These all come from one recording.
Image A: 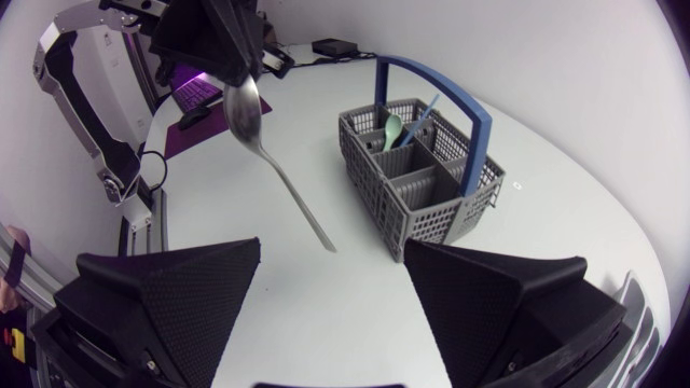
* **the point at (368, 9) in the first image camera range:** 33.7 in
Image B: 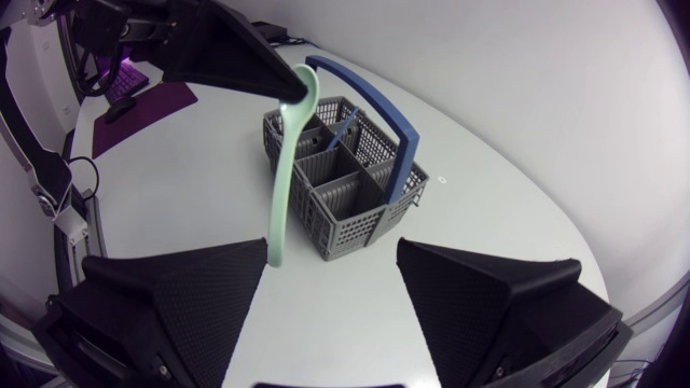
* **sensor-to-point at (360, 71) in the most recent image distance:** 30.7 in
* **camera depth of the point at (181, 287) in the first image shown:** 2.0 in
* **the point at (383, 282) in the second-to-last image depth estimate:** 11.6 in
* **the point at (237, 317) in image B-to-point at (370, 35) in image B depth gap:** 25.1 in
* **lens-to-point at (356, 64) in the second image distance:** 32.6 in
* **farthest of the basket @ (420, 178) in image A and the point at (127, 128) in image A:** the point at (127, 128) in image A
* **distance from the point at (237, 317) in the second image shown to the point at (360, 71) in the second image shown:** 32.7 in
